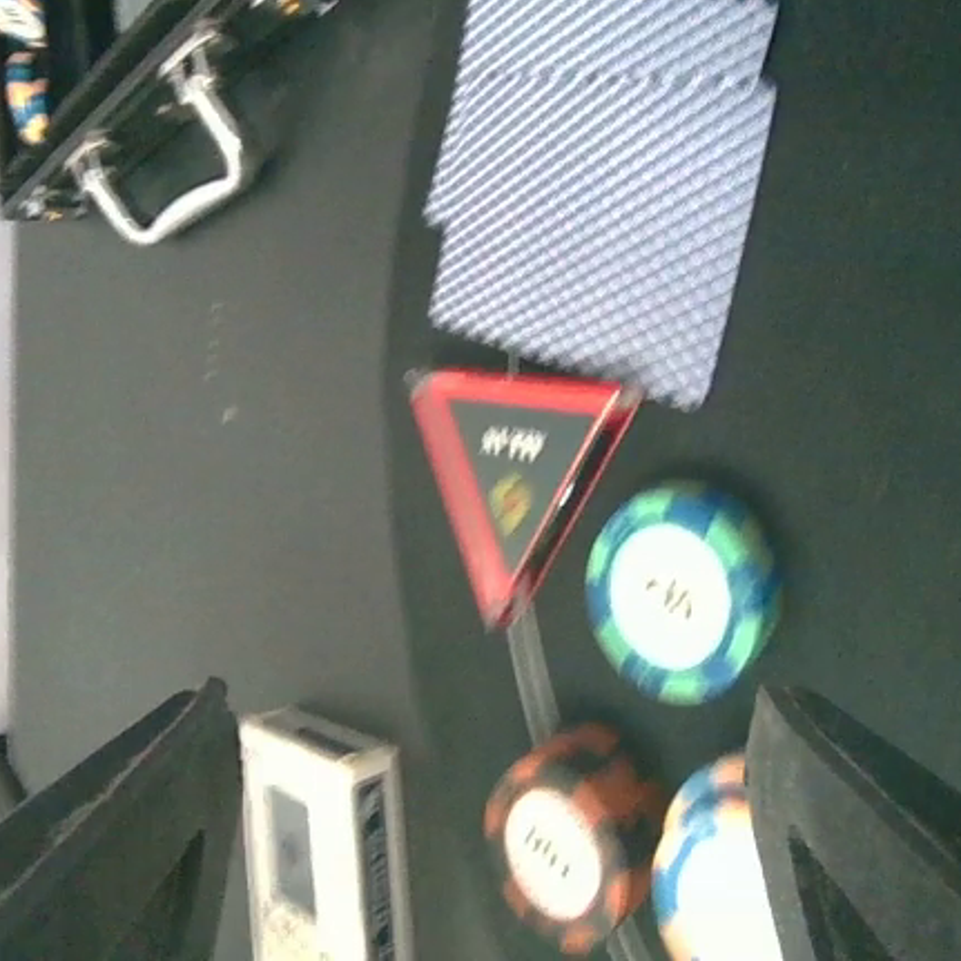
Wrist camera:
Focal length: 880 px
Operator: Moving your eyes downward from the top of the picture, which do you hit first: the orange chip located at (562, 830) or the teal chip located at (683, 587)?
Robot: the teal chip
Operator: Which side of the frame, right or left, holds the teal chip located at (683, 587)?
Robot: right
